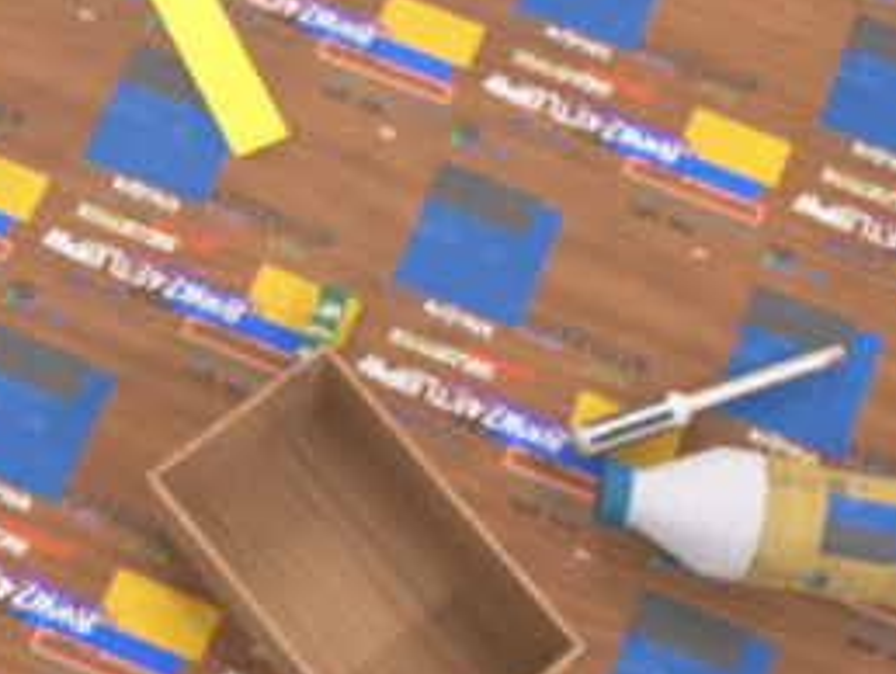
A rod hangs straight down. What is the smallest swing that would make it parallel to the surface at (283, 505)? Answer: 90 degrees.
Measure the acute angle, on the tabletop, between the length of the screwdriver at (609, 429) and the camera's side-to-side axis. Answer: 21 degrees.
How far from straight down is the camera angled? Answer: 23 degrees.
